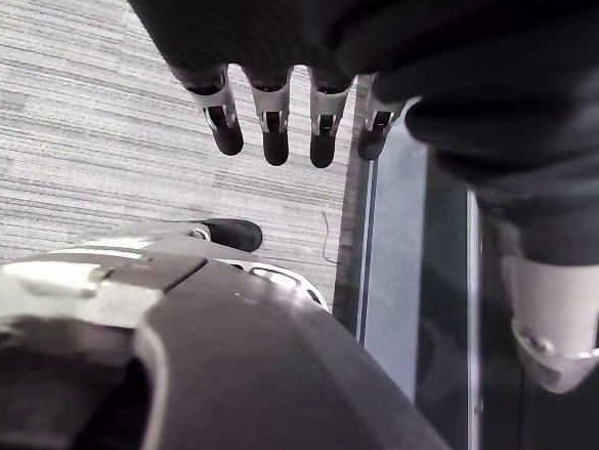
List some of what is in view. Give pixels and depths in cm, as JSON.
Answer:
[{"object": "grey wood-pattern floor", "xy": [77, 131], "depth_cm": 53.0}]

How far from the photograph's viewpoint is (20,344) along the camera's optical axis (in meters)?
0.09

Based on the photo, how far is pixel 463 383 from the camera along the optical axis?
0.49 meters

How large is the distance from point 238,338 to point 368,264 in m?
0.40

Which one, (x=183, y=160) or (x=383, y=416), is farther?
(x=183, y=160)

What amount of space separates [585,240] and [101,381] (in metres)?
0.12

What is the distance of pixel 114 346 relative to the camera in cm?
9.3

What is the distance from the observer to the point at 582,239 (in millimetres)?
64

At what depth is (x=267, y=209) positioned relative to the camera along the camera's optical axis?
1.928ft

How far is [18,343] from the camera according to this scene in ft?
0.29

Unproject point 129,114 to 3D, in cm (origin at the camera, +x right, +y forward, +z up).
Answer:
(-28.9, 55.1, 18.8)

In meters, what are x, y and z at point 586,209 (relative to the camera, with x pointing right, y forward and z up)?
(0.057, 0.060, 0.003)

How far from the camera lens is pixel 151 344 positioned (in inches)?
3.47

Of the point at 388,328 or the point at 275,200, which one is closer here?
the point at 388,328

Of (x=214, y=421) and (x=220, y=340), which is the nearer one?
(x=214, y=421)

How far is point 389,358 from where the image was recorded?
1.530ft

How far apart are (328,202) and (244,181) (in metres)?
0.17

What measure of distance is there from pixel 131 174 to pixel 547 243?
0.59 metres
